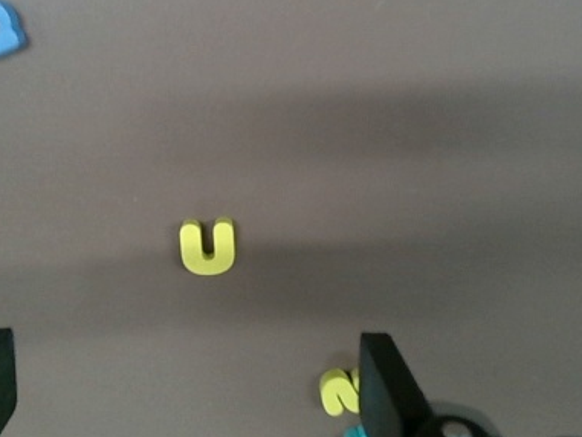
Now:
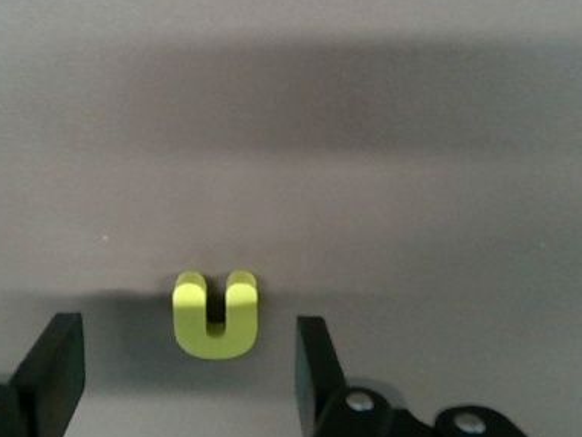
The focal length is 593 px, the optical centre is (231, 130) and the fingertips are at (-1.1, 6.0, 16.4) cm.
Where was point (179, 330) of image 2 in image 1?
[184, 256]
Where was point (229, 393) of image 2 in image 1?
[219, 301]
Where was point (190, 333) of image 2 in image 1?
[191, 258]
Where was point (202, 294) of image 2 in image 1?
[198, 231]
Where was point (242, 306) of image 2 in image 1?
[224, 238]
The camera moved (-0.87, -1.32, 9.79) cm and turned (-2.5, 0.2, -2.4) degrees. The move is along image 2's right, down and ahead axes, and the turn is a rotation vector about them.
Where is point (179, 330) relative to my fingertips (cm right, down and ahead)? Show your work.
Same point in image 1: (184, 256)
Lens distortion: small
With the camera's turn undone = (184, 256) rotated by (2.5, -0.2, 2.4) degrees = (178, 227)
Shift in y = 227 - 330 = -103 px
Pixels from centre = 227 - 130 = 97 px
Depth = (focal length · move down - pixels from centre · move ahead) / shift = (593 · (-1.32) - 97 · 9.79) / (-103) = (-782.76 - 949.63) / (-103) = -1732.39 / (-103) = 16.8 cm
Right of the camera = (x - centre x) · depth / focal length = (179 - 231) · 16.8 / 593 = -1.5 cm
Down from the camera = (y - centre y) · depth / focal length = (330 - 130) · 16.8 / 593 = 5.7 cm
Offset = (right, down, depth) - fingertips = (-1.5, 5.7, 16.8) - (-1.1, 6.0, 16.4) = (-0.4, -0.3, 0.4) cm
If I closed now, would that point be between the fingertips? yes
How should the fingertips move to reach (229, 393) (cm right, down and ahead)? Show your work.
Same point in image 1: (219, 301)
Lens distortion: small
With the camera's turn undone = (219, 301) rotated by (2.5, -0.2, 2.4) degrees = (211, 273)
Shift in y = 273 - 393 = -120 px
Pixels from centre = 273 - 130 = 143 px
Depth = (focal length · move down - pixels from centre · move ahead) / shift = (593 · (-1.32) - 143 · 9.79) / (-120) = (-782.76 - 1399.97) / (-120) = -2182.73 / (-120) = 18.2 cm
Right of the camera = (x - centre x) · depth / focal length = (229 - 231) · 18.2 / 593 = -0.1 cm
Down from the camera = (y - centre y) · depth / focal length = (393 - 130) · 18.2 / 593 = 8.1 cm
Offset = (right, down, depth) - fingertips = (-0.1, 8.1, 18.2) - (-1.1, 6.0, 16.4) = (1.0, 2.1, 1.8) cm
If I closed now, would that point be between the fingertips? no
